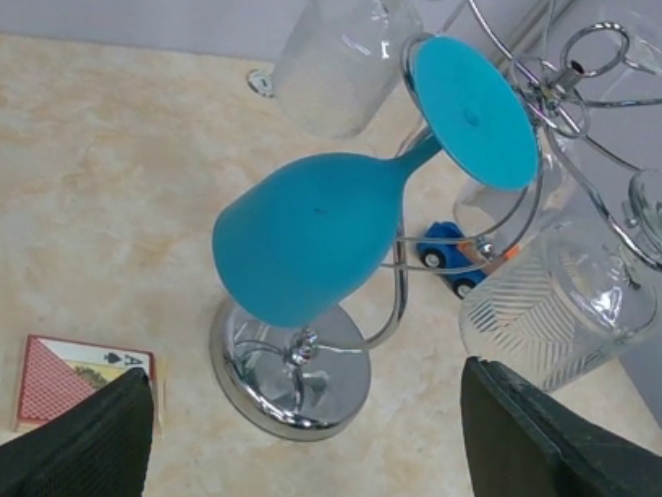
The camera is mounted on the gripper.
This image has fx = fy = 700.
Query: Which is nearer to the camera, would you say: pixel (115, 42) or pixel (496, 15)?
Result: pixel (115, 42)
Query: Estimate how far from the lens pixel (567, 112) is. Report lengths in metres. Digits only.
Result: 0.383
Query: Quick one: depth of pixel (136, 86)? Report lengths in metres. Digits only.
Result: 0.703
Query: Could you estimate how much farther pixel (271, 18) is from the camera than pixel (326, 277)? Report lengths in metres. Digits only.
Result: 0.433
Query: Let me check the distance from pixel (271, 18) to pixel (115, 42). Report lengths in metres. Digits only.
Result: 0.174
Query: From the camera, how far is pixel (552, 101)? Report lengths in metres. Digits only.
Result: 0.379
